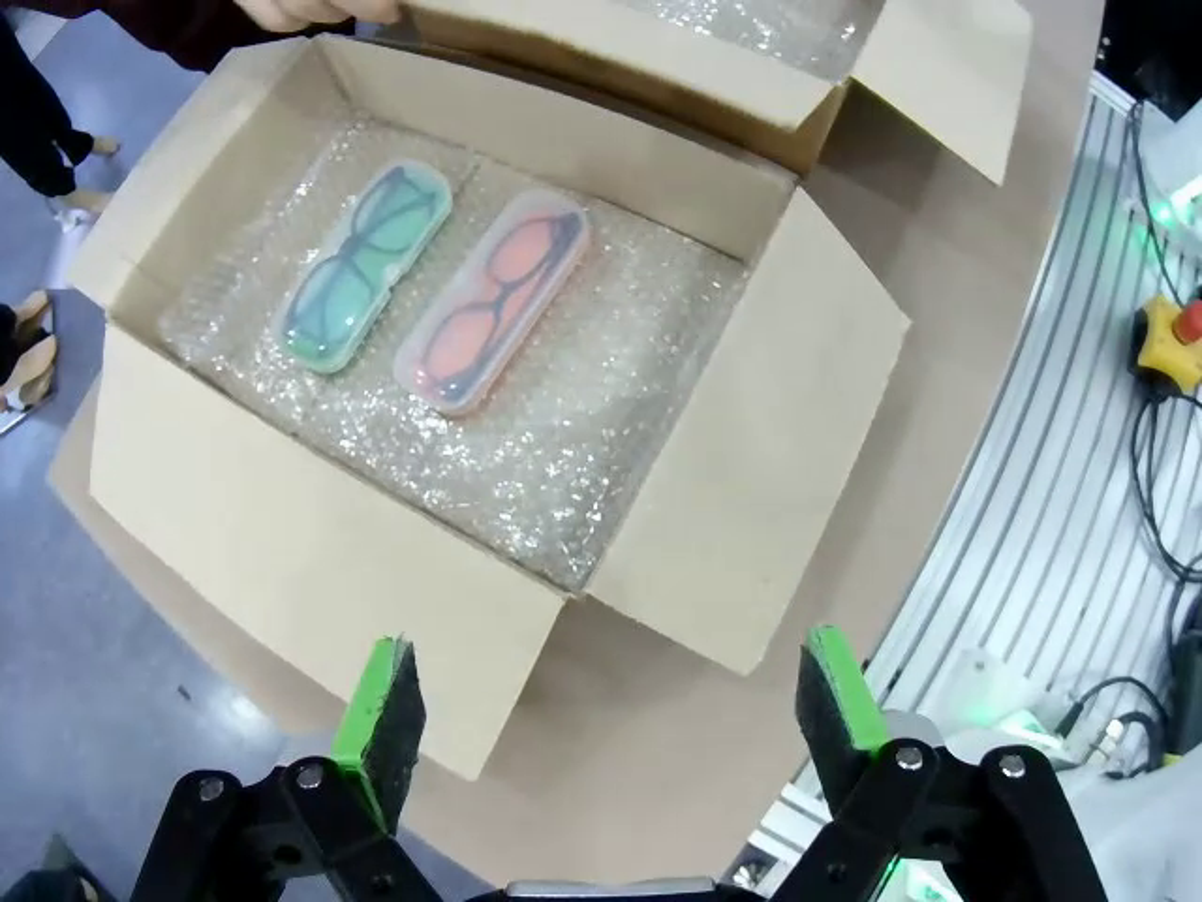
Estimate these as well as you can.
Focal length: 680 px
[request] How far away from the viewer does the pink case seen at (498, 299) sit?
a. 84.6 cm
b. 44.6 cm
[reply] b.
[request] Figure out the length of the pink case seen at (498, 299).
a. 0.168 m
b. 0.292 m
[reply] a.
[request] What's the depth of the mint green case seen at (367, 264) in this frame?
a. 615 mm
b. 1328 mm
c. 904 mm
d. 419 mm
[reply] d.
